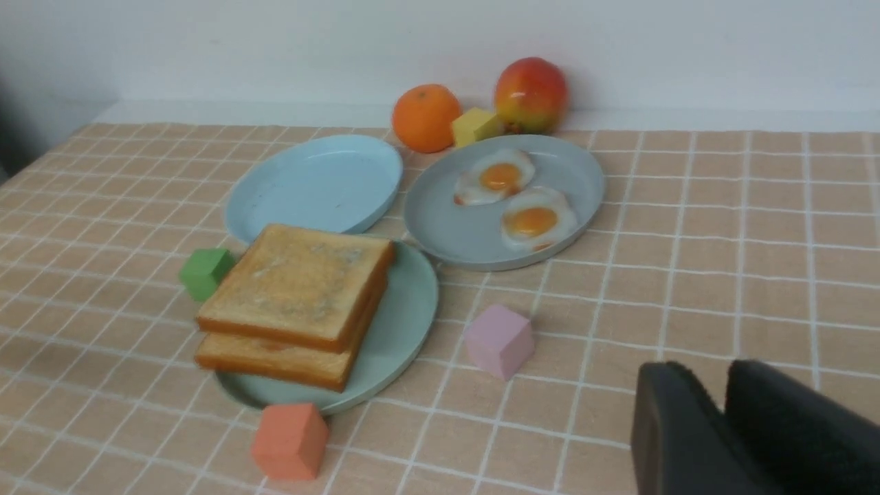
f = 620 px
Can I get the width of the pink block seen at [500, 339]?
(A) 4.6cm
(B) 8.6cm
(A) 4.6cm
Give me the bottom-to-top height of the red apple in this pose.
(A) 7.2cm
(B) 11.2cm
(A) 7.2cm
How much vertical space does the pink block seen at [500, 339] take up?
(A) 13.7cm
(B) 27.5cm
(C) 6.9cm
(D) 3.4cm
(D) 3.4cm
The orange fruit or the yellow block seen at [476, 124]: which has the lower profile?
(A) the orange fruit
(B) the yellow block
(B) the yellow block
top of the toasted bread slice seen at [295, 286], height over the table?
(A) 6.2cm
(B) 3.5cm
(A) 6.2cm
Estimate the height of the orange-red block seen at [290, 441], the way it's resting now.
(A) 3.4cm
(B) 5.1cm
(A) 3.4cm
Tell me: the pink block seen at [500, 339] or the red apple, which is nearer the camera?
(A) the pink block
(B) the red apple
(A) the pink block
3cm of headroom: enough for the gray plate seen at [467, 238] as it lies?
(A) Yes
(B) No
(A) Yes
